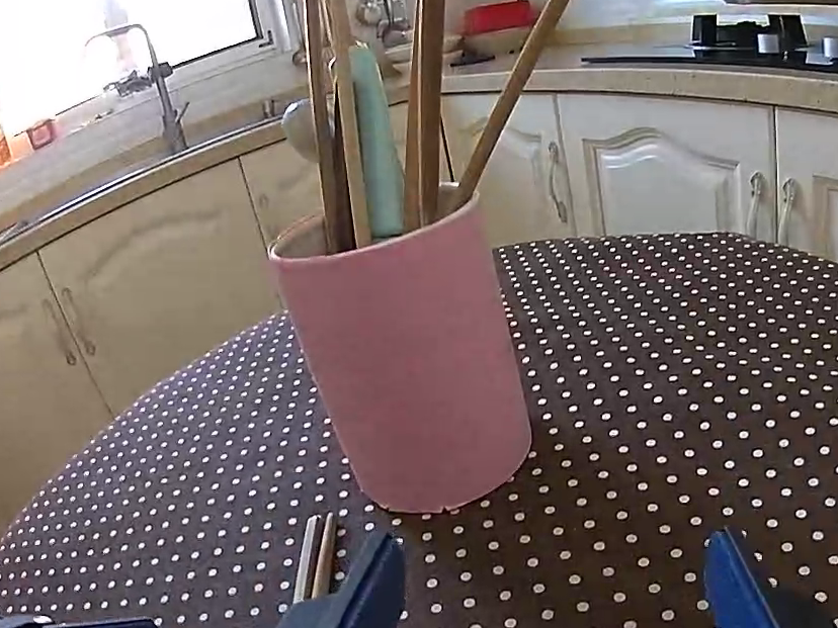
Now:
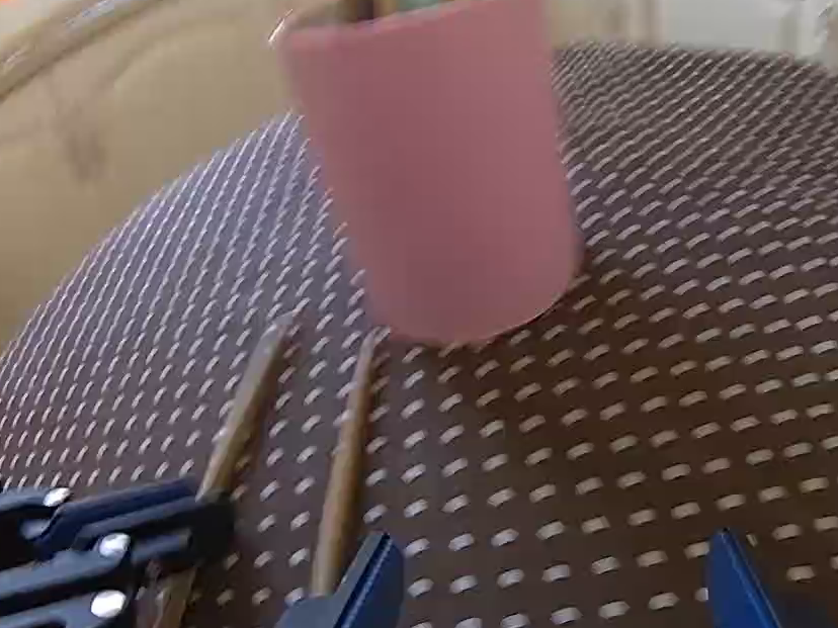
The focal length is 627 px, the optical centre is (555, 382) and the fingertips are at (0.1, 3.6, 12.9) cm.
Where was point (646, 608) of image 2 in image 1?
out of view
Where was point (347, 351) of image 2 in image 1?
[339, 523]
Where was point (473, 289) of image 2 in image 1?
[442, 463]
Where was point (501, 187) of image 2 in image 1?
[460, 376]
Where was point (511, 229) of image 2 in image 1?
[473, 410]
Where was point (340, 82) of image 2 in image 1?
[324, 295]
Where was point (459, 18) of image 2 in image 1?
[419, 241]
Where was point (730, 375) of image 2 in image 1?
[664, 516]
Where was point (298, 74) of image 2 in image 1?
[289, 291]
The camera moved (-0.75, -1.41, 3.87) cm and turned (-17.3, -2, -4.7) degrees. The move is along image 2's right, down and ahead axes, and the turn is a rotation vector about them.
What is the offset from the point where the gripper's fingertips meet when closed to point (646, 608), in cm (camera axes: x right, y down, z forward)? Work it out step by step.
Same point in image 1: out of view, so can't triangulate
Depth by eye ≈ 14.7 cm
Right of the camera ≈ 2.2 cm
Down from the camera ≈ 5.6 cm
From the fingertips = (right, down, depth) − fingertips = (2.2, 5.6, 14.7) − (0.1, 3.6, 12.9) = (2.1, 2.0, 1.8) cm
Would closing now pinch that exact spot? no
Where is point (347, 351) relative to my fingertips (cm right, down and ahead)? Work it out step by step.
Same point in image 1: (339, 523)
Lens distortion: too large to triangulate
Depth by eye ≈ 21.6 cm
Right of the camera ≈ -7.5 cm
Down from the camera ≈ -1.1 cm
From the fingertips = (right, down, depth) − fingertips = (-7.5, -1.1, 21.6) − (0.1, 3.6, 12.9) = (-7.6, -4.7, 8.7) cm
Would closing now pinch that exact spot? no
